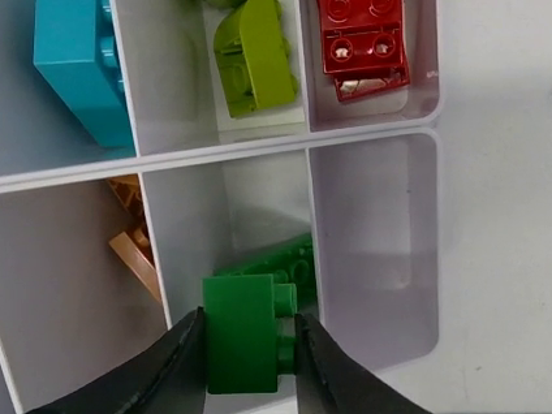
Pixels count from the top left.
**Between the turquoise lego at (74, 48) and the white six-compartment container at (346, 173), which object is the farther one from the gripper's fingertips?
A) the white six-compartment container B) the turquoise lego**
A)

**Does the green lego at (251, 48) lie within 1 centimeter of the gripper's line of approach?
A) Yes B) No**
B)

